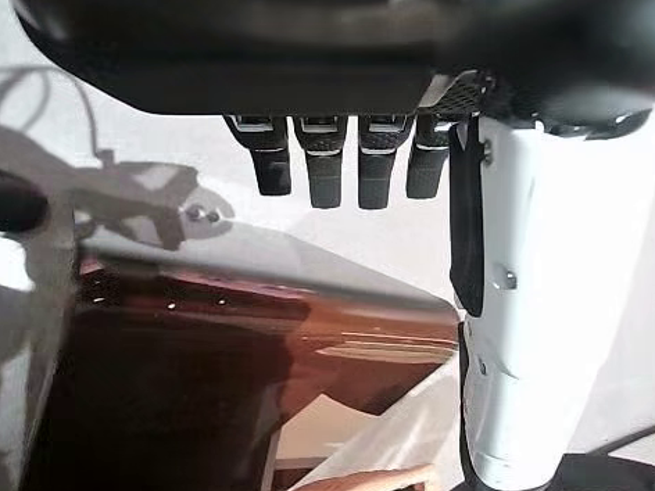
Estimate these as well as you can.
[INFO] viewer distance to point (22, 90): 19.9 inches
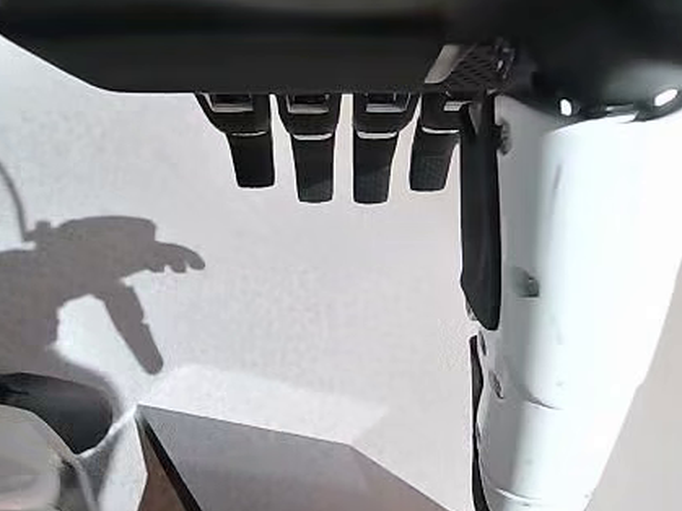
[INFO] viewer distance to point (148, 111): 23.3 inches
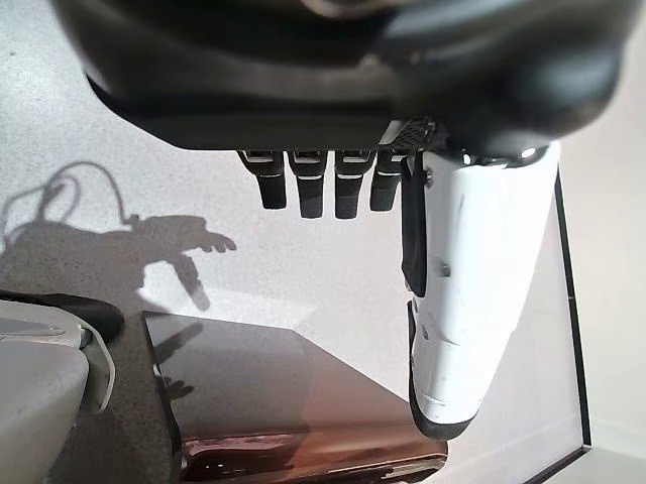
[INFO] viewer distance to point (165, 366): 11.9 inches
